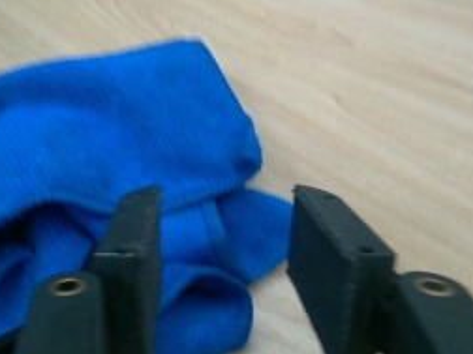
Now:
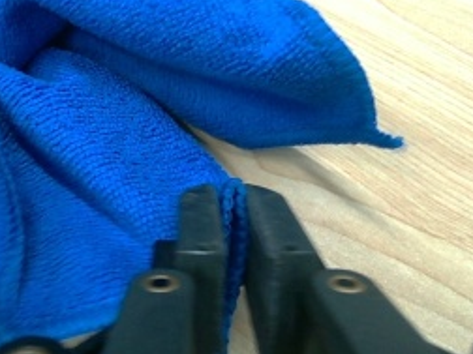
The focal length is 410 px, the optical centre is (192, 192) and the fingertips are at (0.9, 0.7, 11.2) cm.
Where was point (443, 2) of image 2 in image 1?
[394, 105]
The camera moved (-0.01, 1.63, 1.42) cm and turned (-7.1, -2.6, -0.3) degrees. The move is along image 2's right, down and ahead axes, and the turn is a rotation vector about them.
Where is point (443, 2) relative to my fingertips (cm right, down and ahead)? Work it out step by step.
Match in image 1: (394, 105)
Lens distortion: small
Corrected for the turn = (394, 105) rotated by (7.1, 2.6, 0.3) degrees = (426, 48)
Parallax in y = 48 − 2 = 46 px
Pixels from centre = 48 − 192 = -144 px
Depth = (focal length × move down − pixels from centre × move ahead) / parallax = (410 × 1.63 − (-144) × 1.42) / 46 = (668.3 − (-204.48)) / 46 = 872.78 / 46 = 19.0 cm
Right of the camera ≈ 11.8 cm
Down from the camera ≈ -8.9 cm
Offset = (right, down, depth) − fingertips = (11.8, -8.9, 19.0) − (0.9, 0.7, 11.2) = (10.9, -9.6, 7.8) cm
If I closed now, would that point be between the fingertips? no
